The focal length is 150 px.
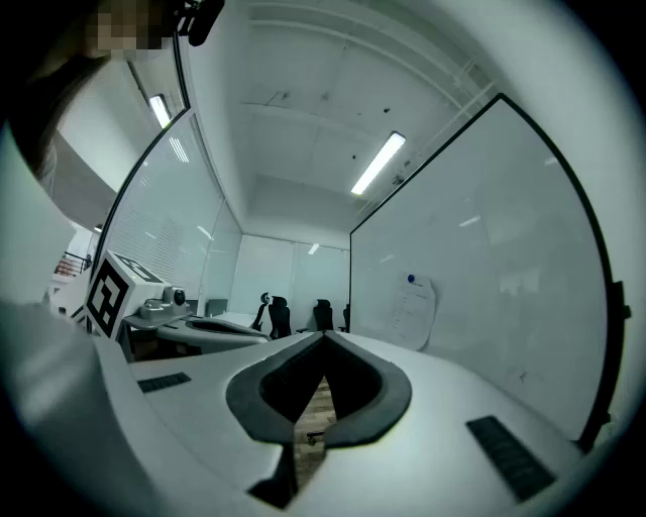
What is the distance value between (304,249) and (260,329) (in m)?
1.795

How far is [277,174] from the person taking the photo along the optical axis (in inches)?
120.58

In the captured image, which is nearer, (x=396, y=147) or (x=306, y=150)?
(x=396, y=147)

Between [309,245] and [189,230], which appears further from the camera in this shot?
[309,245]

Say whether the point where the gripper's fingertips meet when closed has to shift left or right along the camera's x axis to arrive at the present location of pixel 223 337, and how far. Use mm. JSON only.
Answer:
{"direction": "left", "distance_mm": 79}

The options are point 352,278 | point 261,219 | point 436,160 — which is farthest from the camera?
point 261,219

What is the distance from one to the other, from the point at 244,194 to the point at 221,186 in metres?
1.084

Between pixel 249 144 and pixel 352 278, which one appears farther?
pixel 249 144

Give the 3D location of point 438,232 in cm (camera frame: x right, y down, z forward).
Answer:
(40.4, -8.7, 46.2)

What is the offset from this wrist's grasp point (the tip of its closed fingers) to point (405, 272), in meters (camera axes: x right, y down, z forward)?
(0.354, 0.011, 0.502)

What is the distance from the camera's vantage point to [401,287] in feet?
2.031

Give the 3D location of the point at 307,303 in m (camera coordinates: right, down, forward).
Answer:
(-0.348, 0.946, 3.033)

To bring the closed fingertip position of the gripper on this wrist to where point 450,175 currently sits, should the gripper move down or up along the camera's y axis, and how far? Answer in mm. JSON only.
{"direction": "up", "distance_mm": 342}

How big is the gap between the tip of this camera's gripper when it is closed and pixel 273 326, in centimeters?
263.2

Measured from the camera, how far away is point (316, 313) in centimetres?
293.1

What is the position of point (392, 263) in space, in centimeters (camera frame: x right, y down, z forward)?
(33.0, 2.8, 70.6)

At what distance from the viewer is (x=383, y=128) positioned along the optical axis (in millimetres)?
1809

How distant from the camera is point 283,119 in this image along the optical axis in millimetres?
1867

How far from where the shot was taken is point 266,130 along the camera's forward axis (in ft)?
6.708

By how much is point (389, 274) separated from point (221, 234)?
226.1cm

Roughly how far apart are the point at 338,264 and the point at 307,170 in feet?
7.030

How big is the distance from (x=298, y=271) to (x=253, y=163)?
2.451m

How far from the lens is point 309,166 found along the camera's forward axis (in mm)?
2832

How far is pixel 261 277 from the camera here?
2.933 m

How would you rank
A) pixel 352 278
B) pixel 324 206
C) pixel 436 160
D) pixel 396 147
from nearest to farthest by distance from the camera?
pixel 436 160
pixel 352 278
pixel 396 147
pixel 324 206

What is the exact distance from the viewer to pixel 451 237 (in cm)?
40.9

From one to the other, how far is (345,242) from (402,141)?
7.651 ft
